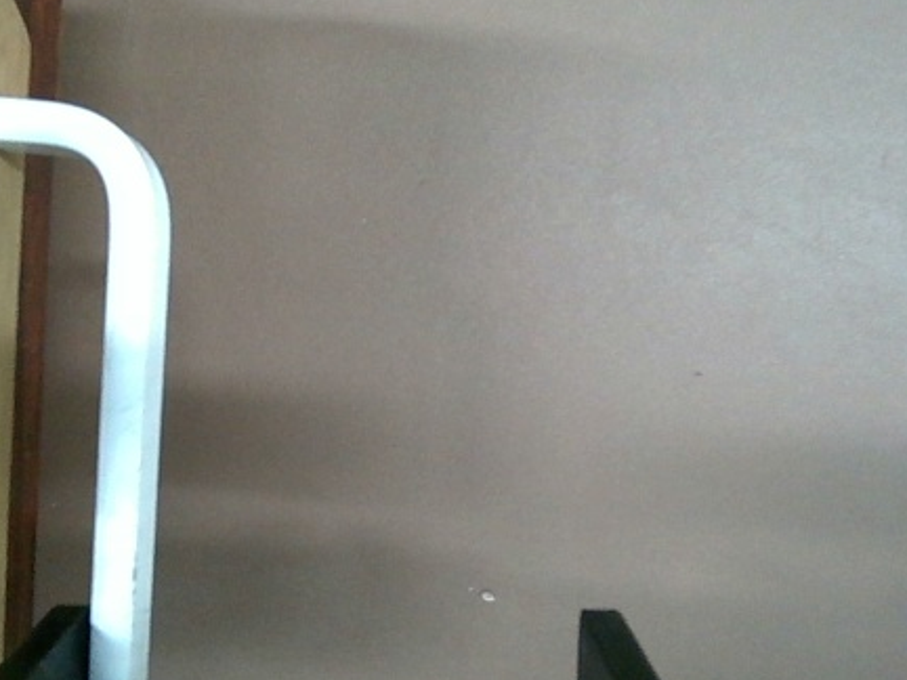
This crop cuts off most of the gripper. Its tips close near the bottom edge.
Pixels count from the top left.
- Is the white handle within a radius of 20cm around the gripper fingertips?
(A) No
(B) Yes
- B
